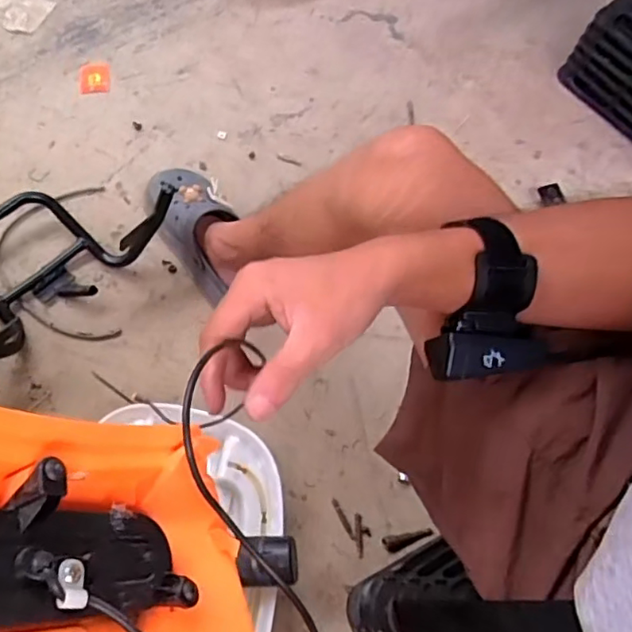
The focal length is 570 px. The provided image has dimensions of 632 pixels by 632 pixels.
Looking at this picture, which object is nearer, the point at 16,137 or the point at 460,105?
the point at 16,137

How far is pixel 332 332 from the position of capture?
1.062ft

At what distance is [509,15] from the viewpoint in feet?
4.06

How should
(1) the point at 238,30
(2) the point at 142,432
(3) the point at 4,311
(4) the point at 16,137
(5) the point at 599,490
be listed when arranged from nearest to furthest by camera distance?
(2) the point at 142,432, (5) the point at 599,490, (3) the point at 4,311, (4) the point at 16,137, (1) the point at 238,30

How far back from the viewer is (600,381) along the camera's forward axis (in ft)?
1.39

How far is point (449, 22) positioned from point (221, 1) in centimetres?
44.2

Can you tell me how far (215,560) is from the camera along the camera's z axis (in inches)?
11.49

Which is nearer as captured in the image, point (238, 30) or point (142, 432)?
point (142, 432)

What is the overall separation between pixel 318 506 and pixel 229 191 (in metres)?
0.51

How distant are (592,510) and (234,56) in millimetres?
919

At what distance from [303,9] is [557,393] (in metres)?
0.98

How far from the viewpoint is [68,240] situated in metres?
0.78

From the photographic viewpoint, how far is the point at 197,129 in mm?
950

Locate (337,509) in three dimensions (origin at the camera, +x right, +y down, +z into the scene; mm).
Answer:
(18, 239, 721)

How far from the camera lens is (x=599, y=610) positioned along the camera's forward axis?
1.037ft

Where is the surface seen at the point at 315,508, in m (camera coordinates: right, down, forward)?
(-0.008, 0.237, 0.713)

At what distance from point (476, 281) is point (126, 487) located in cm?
24.1

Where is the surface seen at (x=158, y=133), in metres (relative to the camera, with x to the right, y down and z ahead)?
(-0.269, -0.305, 0.928)

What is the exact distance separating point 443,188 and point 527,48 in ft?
2.97

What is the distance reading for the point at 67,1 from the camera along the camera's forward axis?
102.6 cm

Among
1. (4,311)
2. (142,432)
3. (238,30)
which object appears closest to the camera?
(142,432)

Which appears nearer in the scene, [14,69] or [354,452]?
[354,452]

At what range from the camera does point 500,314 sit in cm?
39.3
